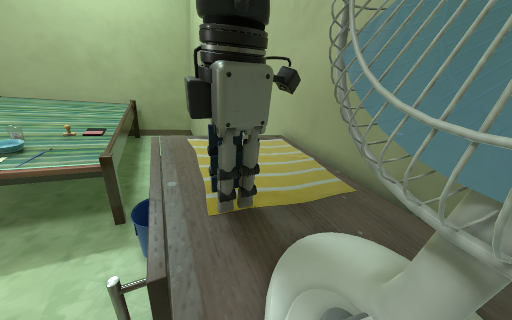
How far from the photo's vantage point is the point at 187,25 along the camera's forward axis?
84.69 inches

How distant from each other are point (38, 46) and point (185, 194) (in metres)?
2.700

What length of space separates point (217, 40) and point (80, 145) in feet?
4.707

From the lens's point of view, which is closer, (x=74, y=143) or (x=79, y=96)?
(x=74, y=143)

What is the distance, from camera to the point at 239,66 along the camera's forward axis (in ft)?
0.479

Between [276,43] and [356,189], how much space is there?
59.5 cm

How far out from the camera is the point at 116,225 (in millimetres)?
1140

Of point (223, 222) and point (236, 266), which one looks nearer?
point (236, 266)

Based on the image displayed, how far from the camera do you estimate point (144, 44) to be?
205.8 centimetres

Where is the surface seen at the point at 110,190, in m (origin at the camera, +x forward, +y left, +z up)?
(1.030, 0.832, -0.174)

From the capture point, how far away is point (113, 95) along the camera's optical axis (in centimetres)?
213.9

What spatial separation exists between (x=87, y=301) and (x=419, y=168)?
127.0cm

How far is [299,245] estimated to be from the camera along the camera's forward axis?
211 mm

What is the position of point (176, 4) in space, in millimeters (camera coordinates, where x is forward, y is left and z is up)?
(2026, 894, 1749)

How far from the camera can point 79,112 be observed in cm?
165.3

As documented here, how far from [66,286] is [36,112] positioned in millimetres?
1525

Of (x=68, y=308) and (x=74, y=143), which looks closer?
(x=68, y=308)

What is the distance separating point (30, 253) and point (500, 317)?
5.289ft

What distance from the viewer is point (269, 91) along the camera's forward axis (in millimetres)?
165

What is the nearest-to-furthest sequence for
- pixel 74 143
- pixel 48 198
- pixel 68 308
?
pixel 68 308 → pixel 74 143 → pixel 48 198

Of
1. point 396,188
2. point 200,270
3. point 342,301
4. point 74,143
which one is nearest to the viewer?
point 396,188

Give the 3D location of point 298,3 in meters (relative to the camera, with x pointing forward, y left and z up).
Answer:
(0.562, -0.132, 0.488)

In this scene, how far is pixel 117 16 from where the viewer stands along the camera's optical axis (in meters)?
1.869
